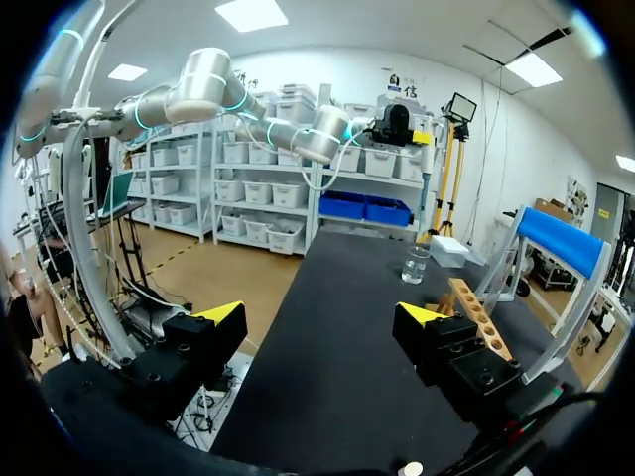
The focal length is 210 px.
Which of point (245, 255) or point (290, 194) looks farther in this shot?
point (245, 255)

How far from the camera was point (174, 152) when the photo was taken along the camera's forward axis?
2.30 m

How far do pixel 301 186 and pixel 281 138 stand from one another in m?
1.45

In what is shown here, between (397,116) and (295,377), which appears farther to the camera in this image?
(397,116)

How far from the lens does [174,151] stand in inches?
90.40

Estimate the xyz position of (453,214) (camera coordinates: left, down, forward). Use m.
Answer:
(-1.656, -0.214, 2.250)

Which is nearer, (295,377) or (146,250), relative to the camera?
(295,377)

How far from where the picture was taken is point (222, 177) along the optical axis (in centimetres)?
252.2

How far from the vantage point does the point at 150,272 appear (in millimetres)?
1528

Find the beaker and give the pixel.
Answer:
[415, 265]

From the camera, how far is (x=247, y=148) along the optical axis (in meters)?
2.00

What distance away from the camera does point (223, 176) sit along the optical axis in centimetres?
252.0

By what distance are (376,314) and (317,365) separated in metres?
0.17

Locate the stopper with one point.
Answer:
(409, 468)

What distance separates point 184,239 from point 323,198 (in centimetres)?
191.7

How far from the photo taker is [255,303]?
1.46m

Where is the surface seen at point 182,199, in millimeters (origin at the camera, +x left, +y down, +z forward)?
(1781, -408, 2221)

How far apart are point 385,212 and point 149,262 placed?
2492 millimetres

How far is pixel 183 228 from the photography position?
7.771ft
